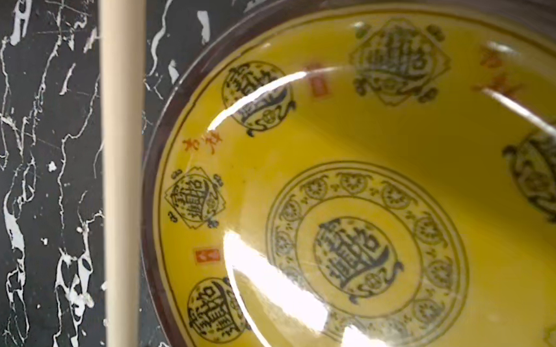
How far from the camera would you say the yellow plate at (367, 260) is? 14.8 cm
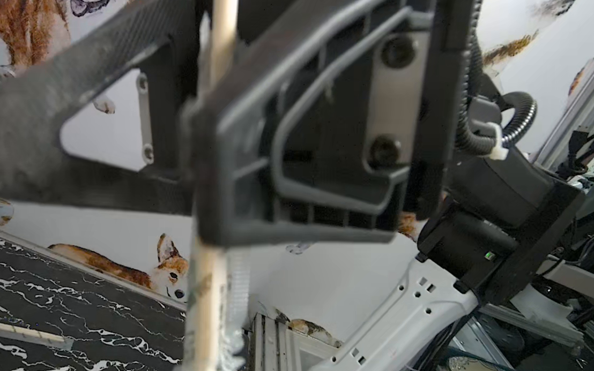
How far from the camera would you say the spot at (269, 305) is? 74.1 cm
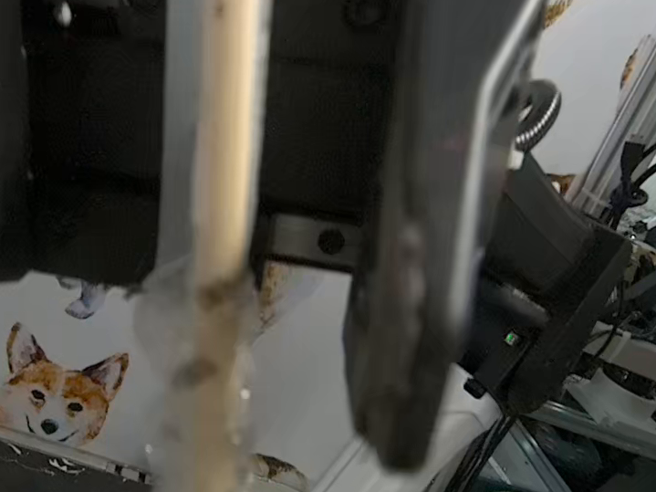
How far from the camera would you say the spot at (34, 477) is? 59.3 cm
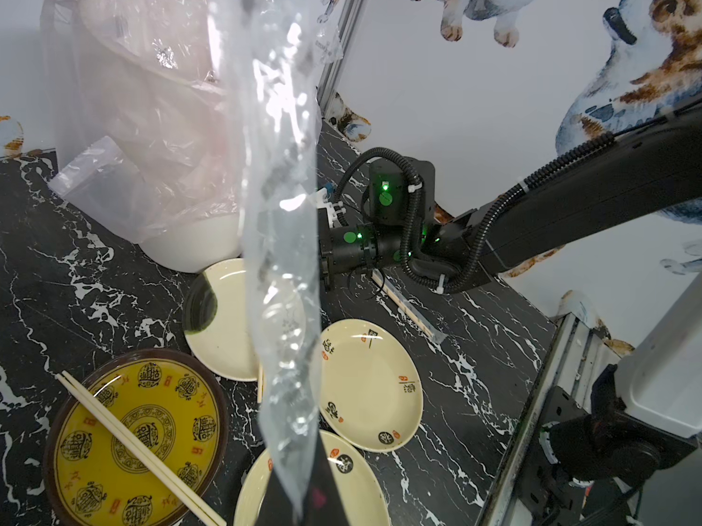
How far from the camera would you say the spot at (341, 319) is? 45.3 cm
